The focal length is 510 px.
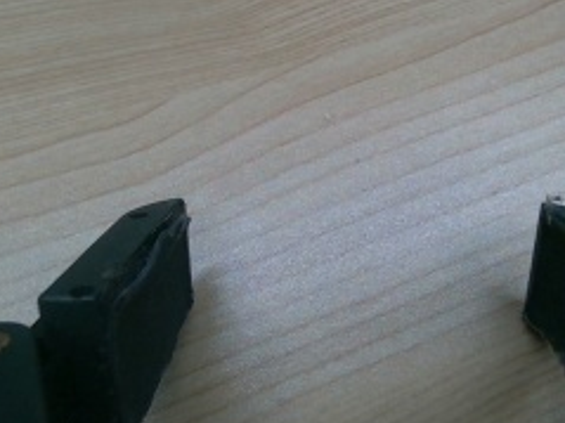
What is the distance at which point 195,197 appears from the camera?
0.13m

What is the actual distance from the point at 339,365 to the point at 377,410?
0.039ft

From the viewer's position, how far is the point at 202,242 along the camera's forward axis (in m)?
0.12

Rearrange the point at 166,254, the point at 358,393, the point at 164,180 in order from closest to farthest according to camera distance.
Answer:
the point at 166,254 → the point at 358,393 → the point at 164,180

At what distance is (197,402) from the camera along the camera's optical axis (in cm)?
10.7

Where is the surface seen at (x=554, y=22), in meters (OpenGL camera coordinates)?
(0.082, 0.057, -0.149)

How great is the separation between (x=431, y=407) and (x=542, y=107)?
0.283 feet

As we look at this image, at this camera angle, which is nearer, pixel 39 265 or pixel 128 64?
pixel 39 265

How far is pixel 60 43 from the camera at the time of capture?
0.493 ft

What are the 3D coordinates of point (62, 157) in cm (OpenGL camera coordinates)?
(-5.6, 1.4, -13.4)

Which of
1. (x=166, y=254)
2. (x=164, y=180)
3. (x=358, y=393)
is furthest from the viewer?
(x=164, y=180)

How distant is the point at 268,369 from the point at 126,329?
46 millimetres

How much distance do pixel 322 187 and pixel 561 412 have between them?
0.07 metres

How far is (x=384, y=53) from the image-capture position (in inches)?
5.73

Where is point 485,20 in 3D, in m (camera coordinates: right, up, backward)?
(0.061, 0.058, -0.150)

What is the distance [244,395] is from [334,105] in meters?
0.08

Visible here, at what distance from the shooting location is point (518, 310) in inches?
4.45

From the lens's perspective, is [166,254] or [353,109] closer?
[166,254]

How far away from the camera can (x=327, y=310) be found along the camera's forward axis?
0.11 m

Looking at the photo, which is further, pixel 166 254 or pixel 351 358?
pixel 351 358

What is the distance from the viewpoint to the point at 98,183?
130 mm

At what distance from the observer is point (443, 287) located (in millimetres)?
116

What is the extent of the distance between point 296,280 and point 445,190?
4.4 centimetres
